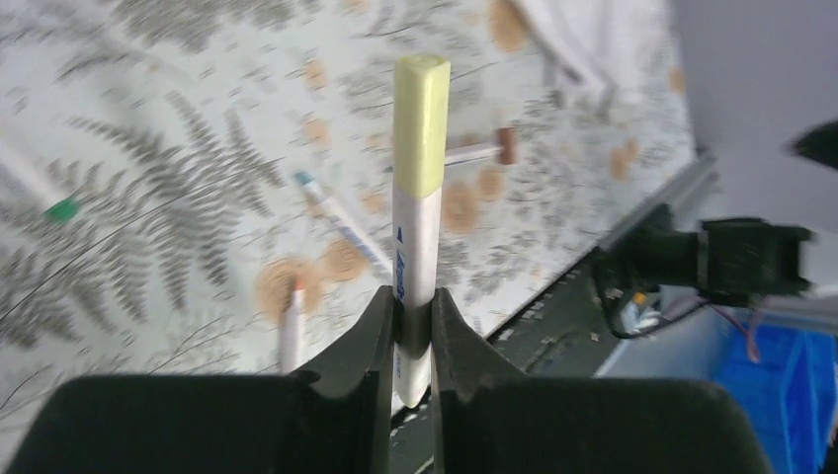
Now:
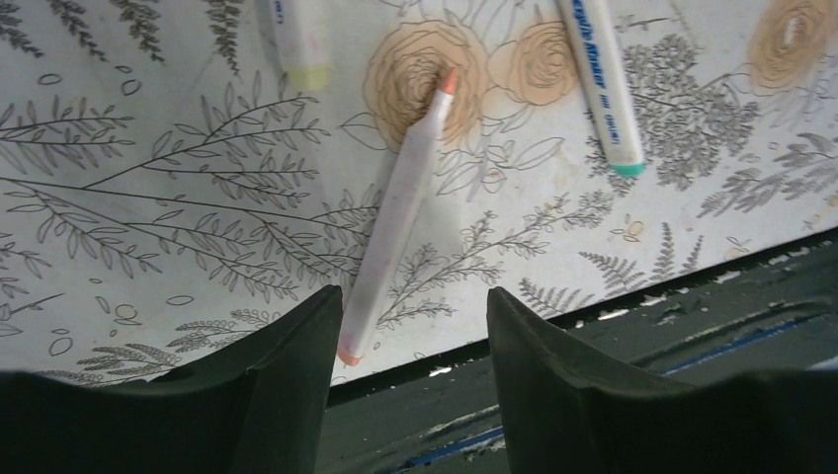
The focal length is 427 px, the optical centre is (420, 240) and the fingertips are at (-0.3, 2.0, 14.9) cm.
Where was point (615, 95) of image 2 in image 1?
[382, 263]
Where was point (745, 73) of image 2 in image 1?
[447, 231]
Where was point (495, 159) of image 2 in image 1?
[337, 313]
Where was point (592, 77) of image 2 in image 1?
[369, 258]
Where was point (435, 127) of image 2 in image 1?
[298, 308]
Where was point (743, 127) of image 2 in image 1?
[461, 254]
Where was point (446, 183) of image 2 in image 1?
[314, 335]
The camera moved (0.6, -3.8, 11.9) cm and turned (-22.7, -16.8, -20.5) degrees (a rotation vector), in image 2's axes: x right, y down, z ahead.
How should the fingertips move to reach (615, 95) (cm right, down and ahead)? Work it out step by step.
Same point in image 1: (382, 263)
Lens distortion: small
Without the rotation = (382, 263) rotated by (22.7, 16.8, 20.5) degrees = (535, 97)
Parallax in x = 535 - 615 = -80 px
Pixels from centre = 535 - 420 = 115 px
Depth = (focal length * move right - pixels from centre * move ahead) / parallax = (427 * 0.6 - 115 * 11.9) / (-80) = (256.2 - 1368.5) / (-80) = -1112.3 / (-80) = 13.9 cm
Right of the camera = (x - centre x) * depth / focal length = (615 - 420) * 13.9 / 427 = 6.3 cm
Down from the camera = (y - centre y) * depth / focal length = (95 - 240) * 13.9 / 427 = -4.7 cm
Offset = (right, down, depth) - fingertips = (6.3, -4.7, 13.9) - (-0.3, 2.0, 14.9) = (6.6, -6.7, -1.0) cm
Between the fingers? no
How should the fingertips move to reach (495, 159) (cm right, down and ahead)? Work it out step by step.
Same point in image 1: (337, 313)
Lens distortion: small, but there's too little parallax to triangulate reliably
Depth by eye ≈ 15.0 cm
Right of the camera = (x - centre x) * depth / focal length = (495 - 420) * 15.0 / 427 = 2.6 cm
Down from the camera = (y - centre y) * depth / focal length = (159 - 240) * 15.0 / 427 = -2.8 cm
Offset = (right, down, depth) - fingertips = (2.6, -2.8, 15.0) - (-0.3, 2.0, 14.9) = (2.9, -4.8, 0.1) cm
Between the fingers? no
